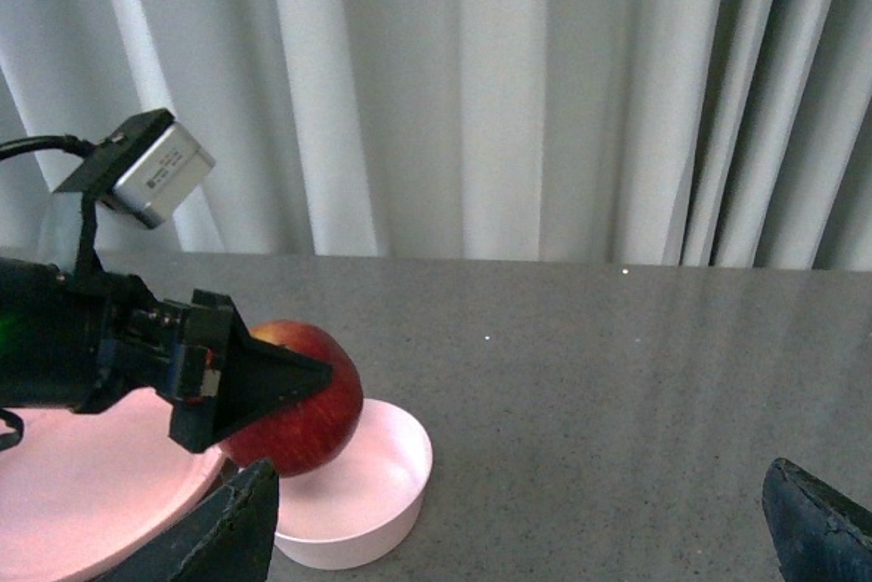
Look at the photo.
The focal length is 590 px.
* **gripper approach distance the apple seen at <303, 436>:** 0.175 metres
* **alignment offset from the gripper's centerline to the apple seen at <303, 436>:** 0.100 metres left, 0.133 metres down
